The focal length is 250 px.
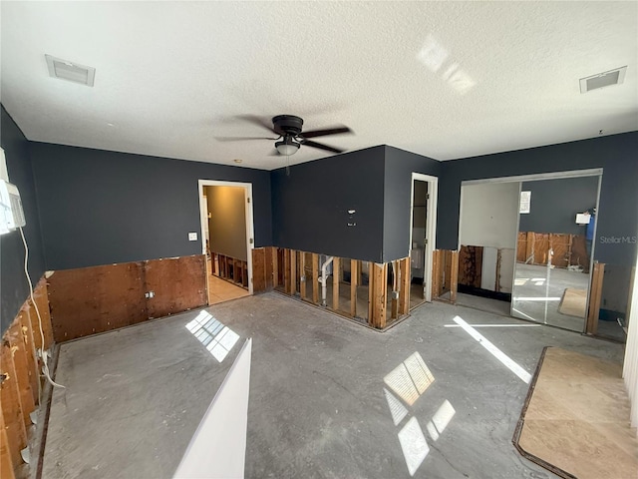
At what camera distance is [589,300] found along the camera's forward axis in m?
3.17

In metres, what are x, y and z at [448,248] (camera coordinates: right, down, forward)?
(2.27, 0.17, 4.34)

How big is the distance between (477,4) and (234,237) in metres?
5.13

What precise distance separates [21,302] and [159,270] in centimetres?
180

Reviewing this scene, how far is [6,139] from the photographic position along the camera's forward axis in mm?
2078

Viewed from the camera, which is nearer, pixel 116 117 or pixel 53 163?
pixel 116 117

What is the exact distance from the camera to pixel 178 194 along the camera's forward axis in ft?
13.2

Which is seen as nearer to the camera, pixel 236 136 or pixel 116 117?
pixel 116 117

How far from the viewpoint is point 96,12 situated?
3.63ft

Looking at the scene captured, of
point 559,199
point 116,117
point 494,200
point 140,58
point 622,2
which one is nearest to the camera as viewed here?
point 622,2

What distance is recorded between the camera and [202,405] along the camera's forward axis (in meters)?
2.06

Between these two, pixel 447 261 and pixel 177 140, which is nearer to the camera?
pixel 177 140

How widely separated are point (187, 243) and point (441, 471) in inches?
165

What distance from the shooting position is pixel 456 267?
429 cm

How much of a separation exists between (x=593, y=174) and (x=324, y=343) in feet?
12.9

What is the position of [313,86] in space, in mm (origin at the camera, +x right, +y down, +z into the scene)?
(-39, -1085, 1752)

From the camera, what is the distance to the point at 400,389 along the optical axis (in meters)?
2.23

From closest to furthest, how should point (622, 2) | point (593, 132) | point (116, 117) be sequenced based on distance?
point (622, 2) < point (116, 117) < point (593, 132)

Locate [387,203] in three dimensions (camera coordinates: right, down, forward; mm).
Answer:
(913, -487, 3303)

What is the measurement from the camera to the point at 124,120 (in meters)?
2.35

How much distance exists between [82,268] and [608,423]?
5.58 metres

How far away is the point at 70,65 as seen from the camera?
150cm

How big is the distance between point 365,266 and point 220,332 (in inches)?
127
